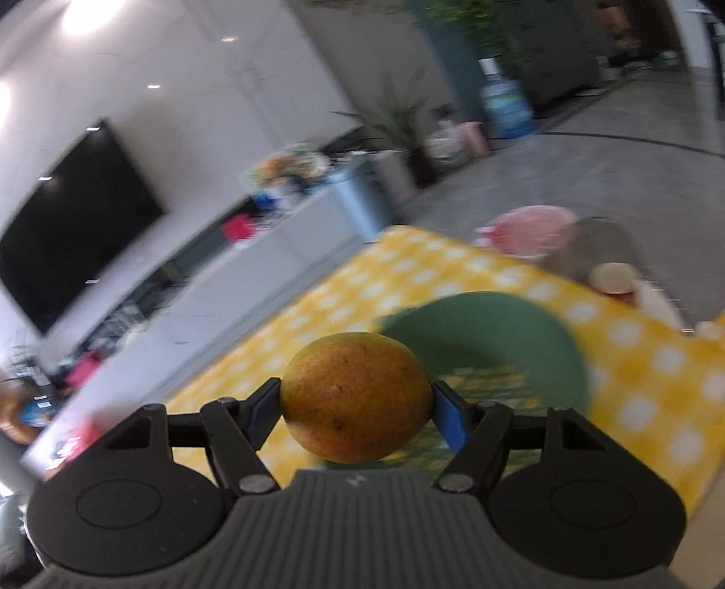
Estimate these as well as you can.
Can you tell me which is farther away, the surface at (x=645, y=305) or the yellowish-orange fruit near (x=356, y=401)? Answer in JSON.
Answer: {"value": "surface at (x=645, y=305)"}
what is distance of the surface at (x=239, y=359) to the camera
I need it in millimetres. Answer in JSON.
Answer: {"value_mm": 556}
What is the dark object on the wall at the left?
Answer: A flat-screen TV
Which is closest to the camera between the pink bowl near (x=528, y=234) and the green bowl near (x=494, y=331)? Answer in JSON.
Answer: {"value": "green bowl"}
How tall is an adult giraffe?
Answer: An adult giraffe is usually about 4.3 to 5.5 metres tall.
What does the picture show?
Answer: A black gripper holds a round yellowish-orange fruit above a table with a yellow and white checked cloth, in a room with a TV and plants.
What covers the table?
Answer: A yellow and white checked tablecloth covers it.
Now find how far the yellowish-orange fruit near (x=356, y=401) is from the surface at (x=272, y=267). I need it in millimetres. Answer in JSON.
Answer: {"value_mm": 1662}
